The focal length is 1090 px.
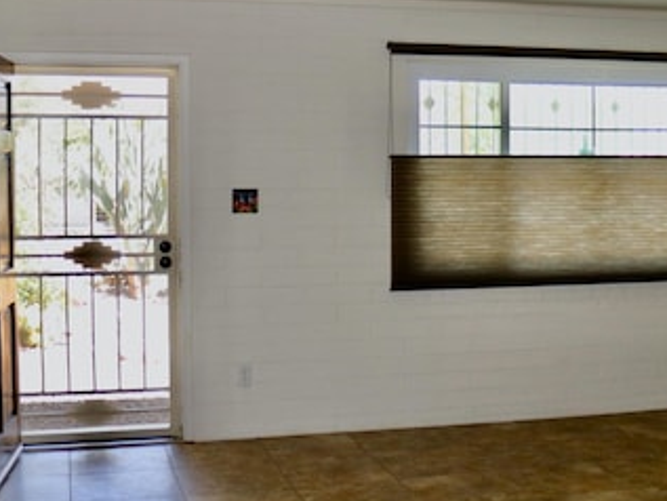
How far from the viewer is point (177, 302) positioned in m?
6.14

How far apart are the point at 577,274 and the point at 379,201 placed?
133cm

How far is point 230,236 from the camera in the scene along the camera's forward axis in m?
6.13

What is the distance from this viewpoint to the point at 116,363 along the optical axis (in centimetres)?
744

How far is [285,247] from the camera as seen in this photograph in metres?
6.19

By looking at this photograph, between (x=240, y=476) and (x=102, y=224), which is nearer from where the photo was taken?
(x=240, y=476)

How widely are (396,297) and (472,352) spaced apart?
580 mm

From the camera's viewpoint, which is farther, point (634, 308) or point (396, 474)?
point (634, 308)

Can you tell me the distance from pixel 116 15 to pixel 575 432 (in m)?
3.45

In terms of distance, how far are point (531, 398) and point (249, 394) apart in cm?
171

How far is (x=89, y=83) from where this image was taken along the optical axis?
22.3 feet

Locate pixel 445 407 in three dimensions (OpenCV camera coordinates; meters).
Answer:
(0.66, 0.92, 6.42)

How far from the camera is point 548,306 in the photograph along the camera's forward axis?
6.55 meters

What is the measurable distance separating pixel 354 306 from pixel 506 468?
1359mm

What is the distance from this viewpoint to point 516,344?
21.4 feet

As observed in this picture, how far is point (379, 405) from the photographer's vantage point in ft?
20.8

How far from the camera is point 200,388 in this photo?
6122mm

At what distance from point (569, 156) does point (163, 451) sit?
115 inches

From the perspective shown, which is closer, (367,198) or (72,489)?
(72,489)

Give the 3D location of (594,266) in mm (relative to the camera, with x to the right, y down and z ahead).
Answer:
(1598, 97, 6611)

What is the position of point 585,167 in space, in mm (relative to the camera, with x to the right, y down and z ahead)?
(1538, -506, 6569)
